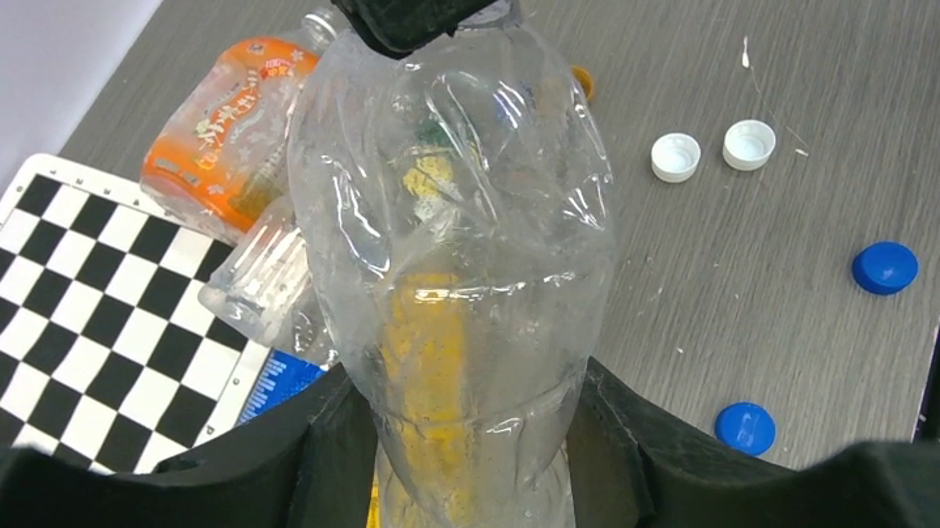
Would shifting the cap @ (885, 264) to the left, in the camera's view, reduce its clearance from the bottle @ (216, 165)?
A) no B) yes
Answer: B)
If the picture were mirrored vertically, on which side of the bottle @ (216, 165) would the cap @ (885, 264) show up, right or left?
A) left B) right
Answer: B)
